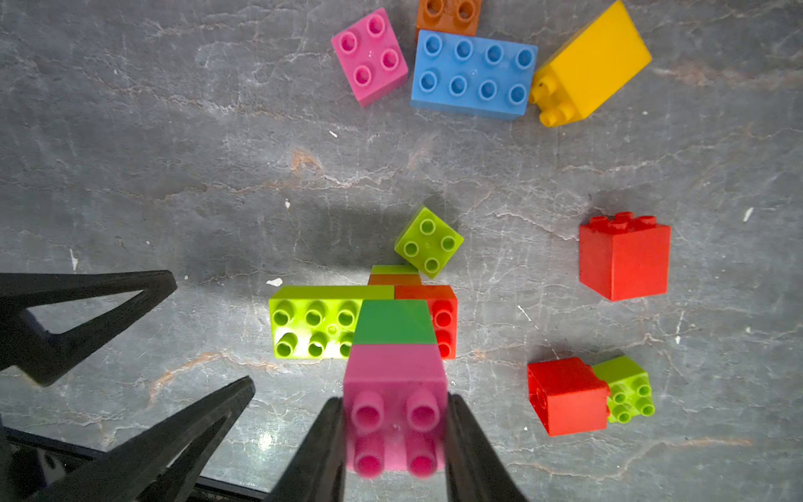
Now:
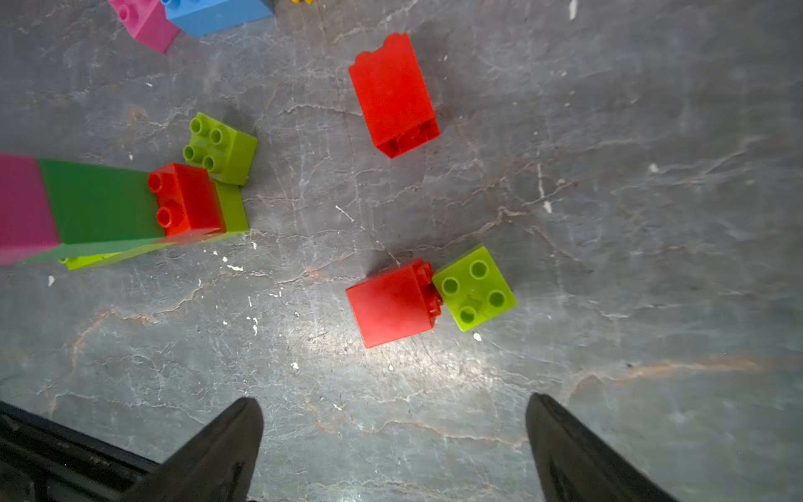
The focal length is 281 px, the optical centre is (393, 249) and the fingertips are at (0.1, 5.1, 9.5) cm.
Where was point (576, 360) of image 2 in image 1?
[657, 433]
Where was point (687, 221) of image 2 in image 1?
[751, 363]
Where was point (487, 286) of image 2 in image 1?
[644, 401]
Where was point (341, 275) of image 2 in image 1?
[505, 359]
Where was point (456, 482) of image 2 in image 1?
[549, 500]
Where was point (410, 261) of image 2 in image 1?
[570, 359]
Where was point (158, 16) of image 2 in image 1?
[392, 85]
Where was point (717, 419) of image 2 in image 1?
[718, 468]
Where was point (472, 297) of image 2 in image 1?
[632, 407]
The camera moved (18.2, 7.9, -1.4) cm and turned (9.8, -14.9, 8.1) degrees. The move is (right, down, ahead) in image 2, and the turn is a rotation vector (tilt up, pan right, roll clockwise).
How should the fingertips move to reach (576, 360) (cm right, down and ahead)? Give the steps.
Match in image 1: (657, 433)
Lens distortion: small
With the camera's turn undone = (657, 433) rotated by (-9.8, 14.9, -8.1) degrees = (973, 547)
Parallax in x = 973 - 576 = 397 px
Pixels from centre = 973 - 393 = 580 px
Depth = (focal length * move right - pixels from centre * move ahead) / parallax = (281 * 18.2 - 580 * (-1.4)) / 397 = (5114.2 - (-812)) / 397 = 5926.2 / 397 = 14.9 cm
Right of the camera: about 9.8 cm
Down from the camera: about 5.5 cm
Offset = (right, down, depth) - fingertips = (9.8, 5.5, 14.9) - (0.1, 5.1, 9.5) = (9.7, 0.4, 5.4) cm
Is that point where the fingertips would close? no
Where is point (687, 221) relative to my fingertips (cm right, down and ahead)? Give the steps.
Match in image 1: (751, 363)
Lens distortion: small
With the camera's turn undone = (751, 363) rotated by (-9.8, 14.9, -8.1) degrees = (1153, 418)
Parallax in x = 1153 - 687 = 466 px
Pixels from centre = 1153 - 393 = 760 px
Depth = (focal length * move right - pixels from centre * move ahead) / parallax = (281 * 18.2 - 760 * (-1.4)) / 466 = (5114.2 - (-1064)) / 466 = 6178.2 / 466 = 13.3 cm
Right of the camera = (x - centre x) * depth / focal length = (687 - 393) * 13.3 / 281 = 13.9 cm
Down from the camera = (y - centre y) * depth / focal length = (221 - 249) * 13.3 / 281 = -1.3 cm
Offset = (right, down, depth) - fingertips = (13.9, -1.3, 13.3) - (0.1, 5.1, 9.5) = (13.8, -6.4, 3.8) cm
Is that point where the fingertips would close? no
